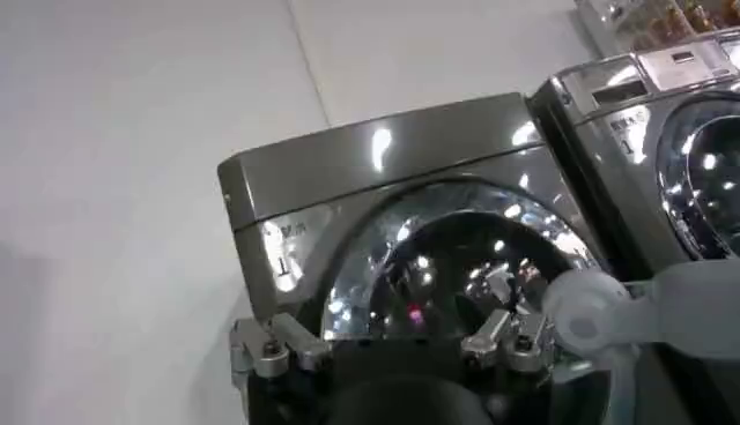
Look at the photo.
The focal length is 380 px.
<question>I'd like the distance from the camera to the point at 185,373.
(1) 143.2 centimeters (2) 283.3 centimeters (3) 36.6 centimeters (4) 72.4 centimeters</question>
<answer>(1) 143.2 centimeters</answer>
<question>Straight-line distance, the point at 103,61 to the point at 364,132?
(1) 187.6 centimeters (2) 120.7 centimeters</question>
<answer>(1) 187.6 centimeters</answer>
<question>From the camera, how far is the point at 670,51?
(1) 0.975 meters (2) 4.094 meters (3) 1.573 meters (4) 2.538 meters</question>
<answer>(1) 0.975 meters</answer>
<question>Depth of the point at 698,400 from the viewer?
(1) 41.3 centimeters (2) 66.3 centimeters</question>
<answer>(2) 66.3 centimeters</answer>
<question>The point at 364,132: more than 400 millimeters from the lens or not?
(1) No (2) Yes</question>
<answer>(2) Yes</answer>
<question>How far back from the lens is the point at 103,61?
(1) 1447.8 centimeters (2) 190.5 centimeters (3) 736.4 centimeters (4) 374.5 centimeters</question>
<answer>(2) 190.5 centimeters</answer>
